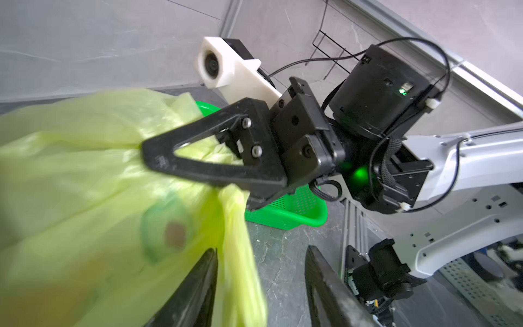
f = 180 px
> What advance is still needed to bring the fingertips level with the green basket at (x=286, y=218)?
approx. 223 mm
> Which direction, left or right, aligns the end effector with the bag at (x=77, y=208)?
left
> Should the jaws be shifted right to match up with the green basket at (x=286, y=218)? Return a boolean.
true
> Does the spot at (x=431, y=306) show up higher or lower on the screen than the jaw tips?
lower
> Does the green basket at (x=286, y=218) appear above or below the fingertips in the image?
above
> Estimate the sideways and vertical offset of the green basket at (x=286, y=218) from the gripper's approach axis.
53 mm to the right, 191 mm down
